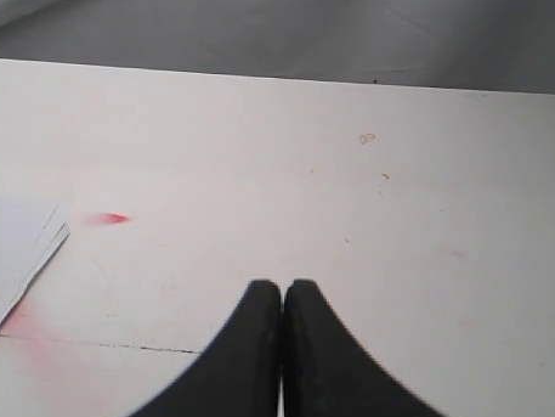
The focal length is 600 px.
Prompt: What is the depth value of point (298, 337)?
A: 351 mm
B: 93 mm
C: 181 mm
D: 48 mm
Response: B: 93 mm

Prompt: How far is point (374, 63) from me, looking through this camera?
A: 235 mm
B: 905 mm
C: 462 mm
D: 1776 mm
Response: B: 905 mm

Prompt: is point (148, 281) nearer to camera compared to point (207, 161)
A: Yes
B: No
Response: A: Yes

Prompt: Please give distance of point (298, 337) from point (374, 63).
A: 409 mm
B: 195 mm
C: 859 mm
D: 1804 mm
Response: C: 859 mm

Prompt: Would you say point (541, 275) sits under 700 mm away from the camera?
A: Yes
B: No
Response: A: Yes

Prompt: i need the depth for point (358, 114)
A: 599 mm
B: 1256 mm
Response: A: 599 mm

